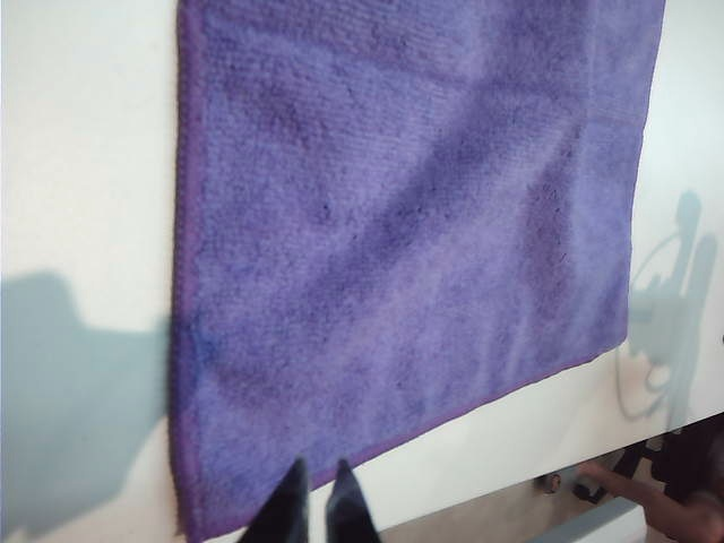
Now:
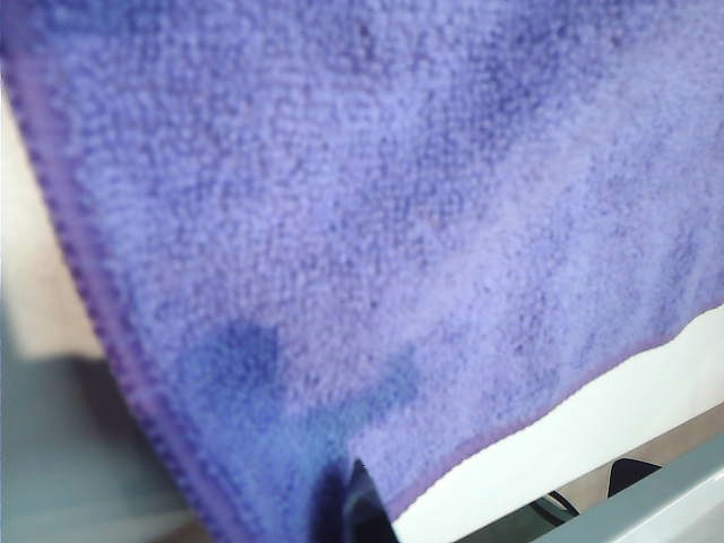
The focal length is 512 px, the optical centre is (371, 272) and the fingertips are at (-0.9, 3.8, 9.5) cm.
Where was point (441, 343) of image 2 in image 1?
[355, 372]
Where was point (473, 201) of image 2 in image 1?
[377, 288]
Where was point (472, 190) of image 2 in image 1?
[377, 282]
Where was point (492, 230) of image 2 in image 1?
[387, 305]
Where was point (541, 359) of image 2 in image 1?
[412, 393]
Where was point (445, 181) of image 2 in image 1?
[362, 276]
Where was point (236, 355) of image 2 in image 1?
[250, 361]
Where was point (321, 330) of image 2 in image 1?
[296, 351]
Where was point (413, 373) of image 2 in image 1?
[337, 389]
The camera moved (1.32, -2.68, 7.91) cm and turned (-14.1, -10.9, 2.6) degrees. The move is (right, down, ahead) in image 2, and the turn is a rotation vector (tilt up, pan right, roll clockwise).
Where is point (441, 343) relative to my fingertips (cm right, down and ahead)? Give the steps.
Match in image 1: (355, 372)
Lens distortion: small
Corrected for the turn = (355, 372) rotated by (14.1, 10.9, -2.6) degrees = (455, 243)
Shift in y = 243 - 343 = -100 px
Pixels from centre = 243 - 272 = -29 px
Depth = (focal length · move down - pixels from centre · move ahead) / shift = (512 · (-2.68) - (-29) · 7.91) / (-100) = (-1372.16 - (-229.39)) / (-100) = -1142.77 / (-100) = 11.4 cm
Right of the camera = (x - centre x) · depth / focal length = (441 - 371) · 11.4 / 512 = 1.6 cm
Down from the camera = (y - centre y) · depth / focal length = (343 - 272) · 11.4 / 512 = 1.6 cm
From the fingertips = (right, down, depth) - fingertips = (1.6, 1.6, 11.4) - (-0.9, 3.8, 9.5) = (2.5, -2.2, 1.9) cm
If I closed now, would that point be between the fingertips? no
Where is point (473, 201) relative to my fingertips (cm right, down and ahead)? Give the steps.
Match in image 1: (377, 288)
Lens distortion: small
Corrected for the turn = (377, 288) rotated by (14.1, 10.9, -2.6) degrees = (475, 156)
Shift in y = 156 - 201 = -45 px
Pixels from centre = 156 - 272 = -116 px
Depth = (focal length · move down - pixels from centre · move ahead) / shift = (512 · (-2.68) - (-116) · 7.91) / (-45) = (-1372.16 - (-917.56)) / (-45) = -454.6 / (-45) = 10.1 cm
Right of the camera = (x - centre x) · depth / focal length = (473 - 371) · 10.1 / 512 = 2.0 cm
Down from the camera = (y - centre y) · depth / focal length = (201 - 272) · 10.1 / 512 = -1.4 cm
From the fingertips = (right, down, depth) - fingertips = (2.0, -1.4, 10.1) - (-0.9, 3.8, 9.5) = (2.9, -5.2, 0.6) cm
If I closed now, would that point be between the fingertips? no
